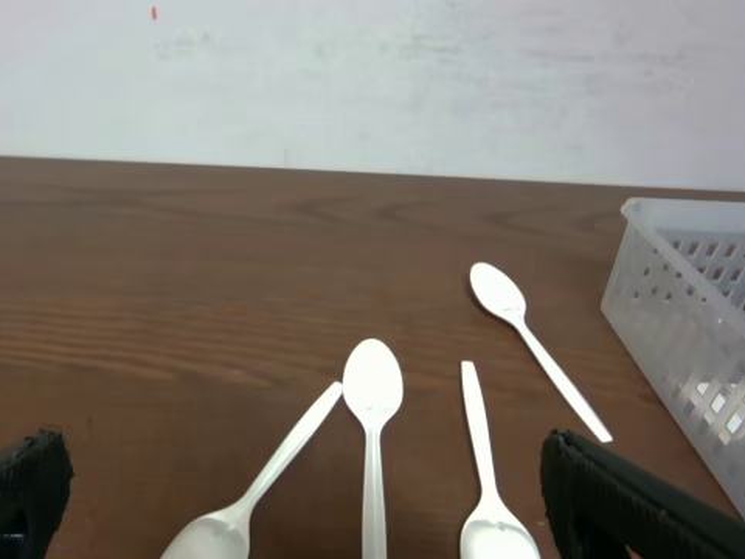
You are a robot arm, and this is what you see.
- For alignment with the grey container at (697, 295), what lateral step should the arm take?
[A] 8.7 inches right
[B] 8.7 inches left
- [A]
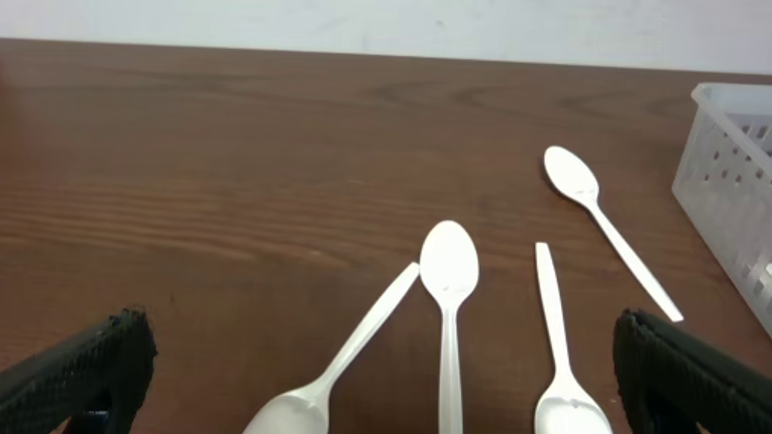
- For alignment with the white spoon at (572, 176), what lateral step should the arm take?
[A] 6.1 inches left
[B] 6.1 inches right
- [B]
